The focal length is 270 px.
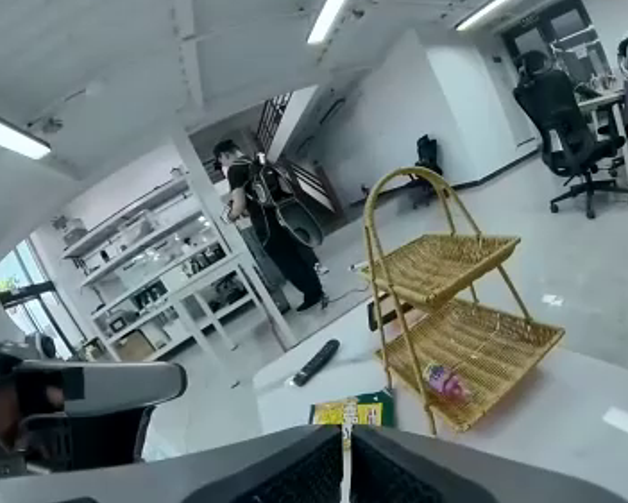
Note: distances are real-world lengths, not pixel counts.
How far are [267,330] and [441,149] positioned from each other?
3.917 metres

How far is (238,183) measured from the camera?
85.12 inches

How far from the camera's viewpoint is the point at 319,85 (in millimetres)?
4286

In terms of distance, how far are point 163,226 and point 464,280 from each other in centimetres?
361.8

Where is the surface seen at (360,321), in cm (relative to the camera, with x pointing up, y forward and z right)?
(-19.7, 74.1, 13.1)

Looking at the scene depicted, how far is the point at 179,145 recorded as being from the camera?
3602 mm

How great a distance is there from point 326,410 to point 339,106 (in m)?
6.331

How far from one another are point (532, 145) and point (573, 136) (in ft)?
12.794

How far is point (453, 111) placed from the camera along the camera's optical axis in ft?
12.105

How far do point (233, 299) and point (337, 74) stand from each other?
3956 millimetres

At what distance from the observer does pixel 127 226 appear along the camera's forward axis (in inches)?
125.15

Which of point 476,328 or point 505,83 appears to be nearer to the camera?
point 476,328

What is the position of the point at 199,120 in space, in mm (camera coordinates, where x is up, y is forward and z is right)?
(1890, 3708, -1654)

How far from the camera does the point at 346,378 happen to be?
0.532 m

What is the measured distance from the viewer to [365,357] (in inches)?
22.47

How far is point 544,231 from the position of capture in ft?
4.947

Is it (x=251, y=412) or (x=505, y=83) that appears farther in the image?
(x=505, y=83)

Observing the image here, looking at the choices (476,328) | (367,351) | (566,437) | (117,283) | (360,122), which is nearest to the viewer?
(566,437)

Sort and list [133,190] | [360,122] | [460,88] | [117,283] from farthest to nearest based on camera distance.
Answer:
[360,122], [133,190], [460,88], [117,283]

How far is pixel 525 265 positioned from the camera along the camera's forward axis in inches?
51.16

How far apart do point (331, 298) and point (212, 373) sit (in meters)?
1.243

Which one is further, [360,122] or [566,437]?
[360,122]

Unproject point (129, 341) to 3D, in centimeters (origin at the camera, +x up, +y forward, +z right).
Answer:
(-108.0, 311.2, -243.4)
